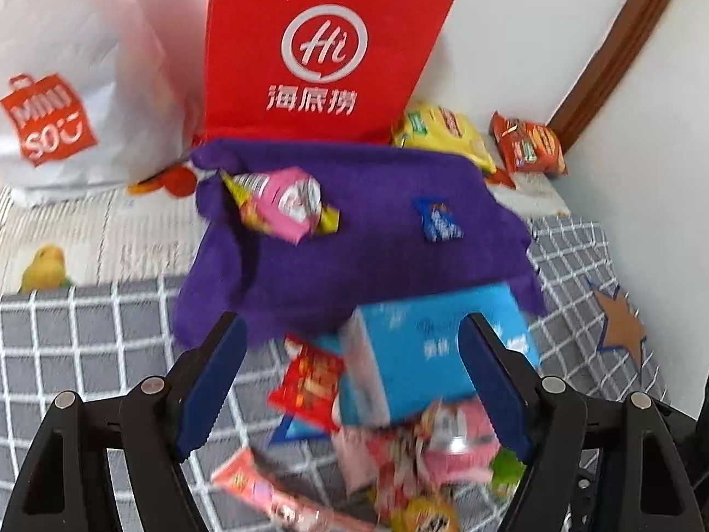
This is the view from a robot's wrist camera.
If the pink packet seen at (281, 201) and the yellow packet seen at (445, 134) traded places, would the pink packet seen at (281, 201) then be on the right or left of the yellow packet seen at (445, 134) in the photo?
Right
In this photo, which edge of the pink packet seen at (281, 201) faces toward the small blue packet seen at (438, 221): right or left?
Right
